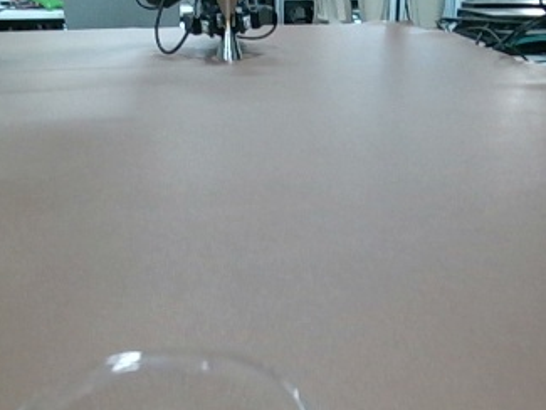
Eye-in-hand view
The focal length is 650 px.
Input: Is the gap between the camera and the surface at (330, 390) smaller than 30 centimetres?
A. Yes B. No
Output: A
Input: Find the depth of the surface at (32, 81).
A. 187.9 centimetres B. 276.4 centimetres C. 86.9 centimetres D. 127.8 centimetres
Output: C
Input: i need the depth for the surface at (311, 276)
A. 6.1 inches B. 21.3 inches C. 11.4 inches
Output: C
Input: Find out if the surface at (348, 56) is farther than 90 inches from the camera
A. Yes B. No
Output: B
